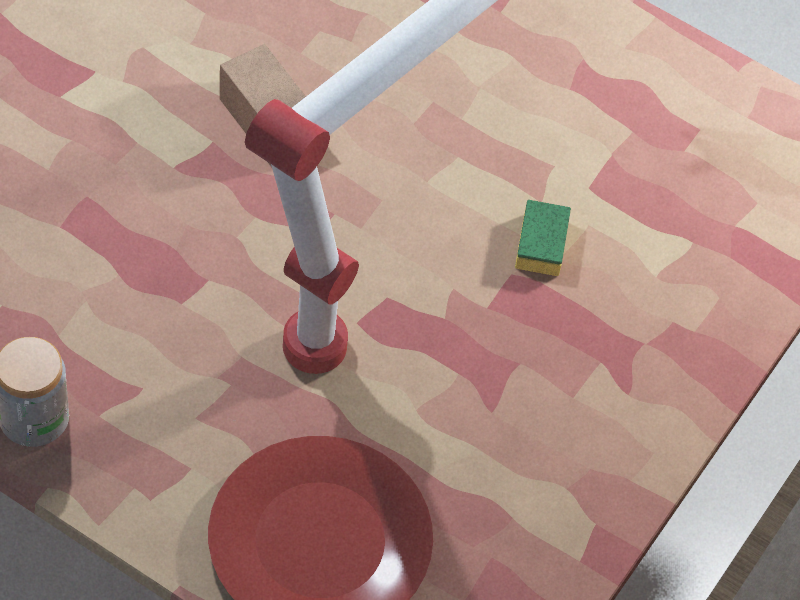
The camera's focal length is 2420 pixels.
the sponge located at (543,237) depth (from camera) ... 303 centimetres.
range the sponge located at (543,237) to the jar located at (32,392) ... 69 centimetres.
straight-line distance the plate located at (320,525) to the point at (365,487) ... 7 centimetres.
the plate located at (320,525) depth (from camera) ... 282 centimetres.
